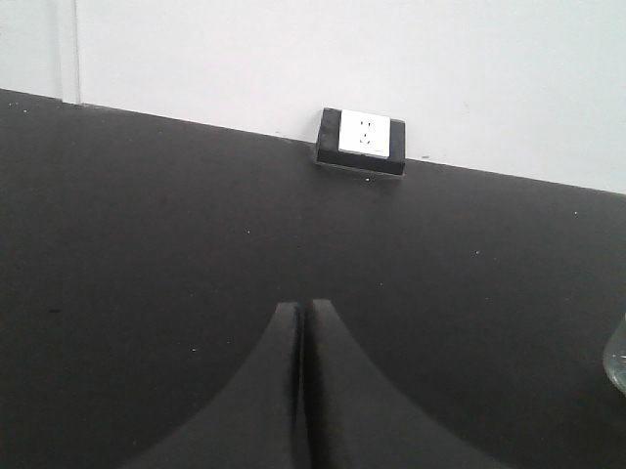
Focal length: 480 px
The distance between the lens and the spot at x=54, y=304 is 41 centimetres.
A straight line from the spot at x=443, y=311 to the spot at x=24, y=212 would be 46 centimetres long.
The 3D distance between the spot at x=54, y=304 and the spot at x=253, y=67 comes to 52 centimetres.
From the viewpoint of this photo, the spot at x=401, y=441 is 6 centimetres away.
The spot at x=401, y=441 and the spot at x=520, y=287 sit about 56 centimetres from each other.
